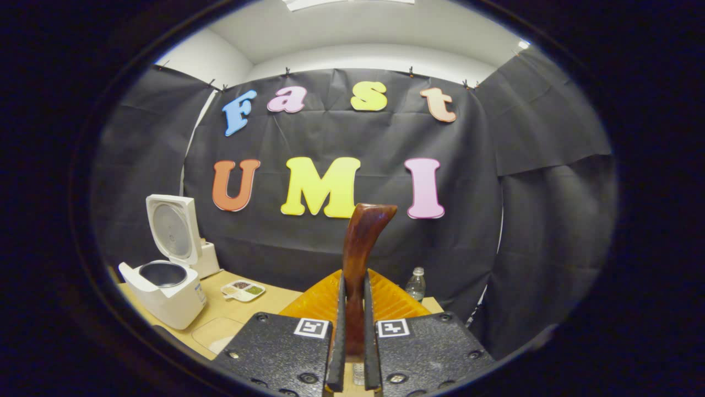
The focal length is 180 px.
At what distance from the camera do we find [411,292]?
0.438 m

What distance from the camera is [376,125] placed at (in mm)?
809

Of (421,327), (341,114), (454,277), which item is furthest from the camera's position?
(341,114)

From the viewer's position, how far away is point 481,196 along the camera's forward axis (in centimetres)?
70.9

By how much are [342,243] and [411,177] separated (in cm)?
45.0

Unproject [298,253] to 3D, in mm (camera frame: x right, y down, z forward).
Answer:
(-250, 269, 762)

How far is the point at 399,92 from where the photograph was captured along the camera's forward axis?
81.2 cm

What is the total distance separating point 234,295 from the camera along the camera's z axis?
0.472 metres

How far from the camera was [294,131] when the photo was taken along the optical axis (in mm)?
833

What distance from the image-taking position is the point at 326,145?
0.825 m

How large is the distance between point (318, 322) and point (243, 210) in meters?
0.886

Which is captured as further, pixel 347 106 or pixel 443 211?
pixel 347 106

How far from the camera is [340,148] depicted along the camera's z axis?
2.690 feet

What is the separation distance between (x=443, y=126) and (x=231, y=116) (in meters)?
1.232

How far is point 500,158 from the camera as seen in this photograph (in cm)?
65.8

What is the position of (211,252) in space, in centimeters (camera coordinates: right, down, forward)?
(-67.6, 27.0, 61.3)

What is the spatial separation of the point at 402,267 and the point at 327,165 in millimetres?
634

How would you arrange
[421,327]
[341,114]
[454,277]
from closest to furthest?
[421,327] → [454,277] → [341,114]

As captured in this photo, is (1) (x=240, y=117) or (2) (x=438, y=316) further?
(1) (x=240, y=117)

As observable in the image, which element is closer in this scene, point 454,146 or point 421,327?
point 421,327

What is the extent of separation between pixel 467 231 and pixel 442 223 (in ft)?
0.488

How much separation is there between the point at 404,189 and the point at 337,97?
0.676m

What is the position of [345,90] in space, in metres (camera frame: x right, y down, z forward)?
(-0.044, -0.722, 0.831)
